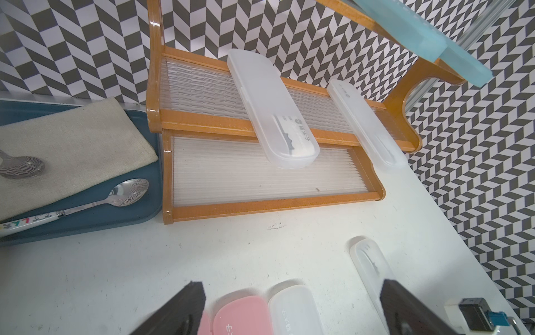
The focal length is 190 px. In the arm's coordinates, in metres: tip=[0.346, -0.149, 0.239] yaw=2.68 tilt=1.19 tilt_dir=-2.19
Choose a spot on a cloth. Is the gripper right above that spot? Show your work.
Cloth: pixel (72, 144)
Going straight down, the gripper lands at: (223, 320)
Error right in the image ≈ -0.267 m
Error up in the image ≈ 0.197 m
Image right, in the arm's axes = (cos(yaw), sin(yaw)) = (cos(2.68), sin(2.68)) = (-0.895, 0.445)
Image up, in the arm's axes = (-sin(yaw), cos(yaw)) = (-0.445, -0.895)
Move = error right * image right + error up * image up = -0.267 * (-0.895, 0.445) + 0.197 * (-0.445, -0.895) = (0.151, -0.295) m
New position = tip + move = (0.346, -0.149) + (0.151, -0.295) = (0.497, -0.444) m
Length of the move = sqrt(0.151^2 + (-0.295)^2) = 0.331 m
Lined up (within 0.02 m)? 0.331 >= 0.02, so no
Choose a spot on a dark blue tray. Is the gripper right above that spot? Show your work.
Dark blue tray: pixel (87, 223)
Going straight down, the gripper lands at: (223, 320)
Error right in the image ≈ -0.200 m
Error up in the image ≈ 0.095 m
Image right, in the arm's axes = (cos(yaw), sin(yaw)) = (cos(2.68), sin(2.68)) = (-0.895, 0.445)
Image up, in the arm's axes = (-sin(yaw), cos(yaw)) = (-0.445, -0.895)
Move = error right * image right + error up * image up = -0.200 * (-0.895, 0.445) + 0.095 * (-0.445, -0.895) = (0.137, -0.174) m
New position = tip + move = (0.346, -0.149) + (0.137, -0.174) = (0.483, -0.323) m
Length of the move = sqrt(0.137^2 + (-0.174)^2) = 0.221 m
Lined up (within 0.02 m)? 0.221 >= 0.02, so no
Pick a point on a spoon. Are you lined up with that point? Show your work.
Spoon: pixel (127, 191)
Going straight down, the gripper lands at: (223, 320)
Error right in the image ≈ -0.171 m
Error up in the image ≈ 0.139 m
Image right, in the arm's axes = (cos(yaw), sin(yaw)) = (cos(2.68), sin(2.68)) = (-0.895, 0.445)
Image up, in the arm's axes = (-sin(yaw), cos(yaw)) = (-0.445, -0.895)
Move = error right * image right + error up * image up = -0.171 * (-0.895, 0.445) + 0.139 * (-0.445, -0.895) = (0.091, -0.201) m
New position = tip + move = (0.346, -0.149) + (0.091, -0.201) = (0.437, -0.350) m
Length of the move = sqrt(0.091^2 + (-0.201)^2) = 0.221 m
Lined up (within 0.02 m)? 0.221 >= 0.02, so no
